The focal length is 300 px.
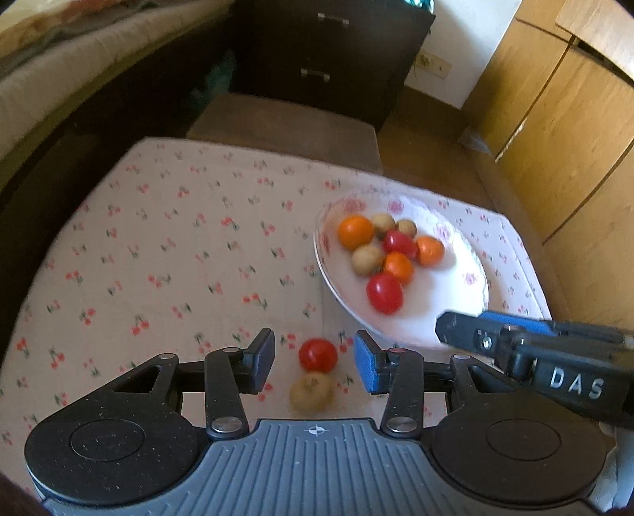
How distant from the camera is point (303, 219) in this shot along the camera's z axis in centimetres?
30.3

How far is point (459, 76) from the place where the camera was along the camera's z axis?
102.9 cm

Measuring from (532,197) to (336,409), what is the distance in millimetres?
934

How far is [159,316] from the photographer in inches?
7.81

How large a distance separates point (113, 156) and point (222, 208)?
7.74 inches

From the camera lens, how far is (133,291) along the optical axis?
0.20m

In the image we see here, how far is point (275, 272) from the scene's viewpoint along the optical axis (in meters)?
0.26

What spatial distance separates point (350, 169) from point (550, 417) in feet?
1.18

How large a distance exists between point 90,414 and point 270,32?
0.94m

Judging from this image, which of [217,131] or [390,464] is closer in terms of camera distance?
[390,464]

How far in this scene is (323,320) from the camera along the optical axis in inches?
9.40

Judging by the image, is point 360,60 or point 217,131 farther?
point 360,60

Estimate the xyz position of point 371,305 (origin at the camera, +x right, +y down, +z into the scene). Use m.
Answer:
(0.047, 0.032, 0.250)

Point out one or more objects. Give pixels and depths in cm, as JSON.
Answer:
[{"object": "loose cherry tomato", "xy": [318, 354], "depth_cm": 19.8}, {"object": "counter", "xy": [159, 246], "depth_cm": 23.3}, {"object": "longan", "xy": [311, 391], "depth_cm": 17.8}]

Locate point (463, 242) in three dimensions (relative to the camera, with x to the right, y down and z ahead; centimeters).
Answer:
(16.2, -2.9, 30.1)

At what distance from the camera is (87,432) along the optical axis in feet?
0.15

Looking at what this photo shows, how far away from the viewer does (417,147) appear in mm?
1014

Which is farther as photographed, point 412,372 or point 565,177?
point 565,177
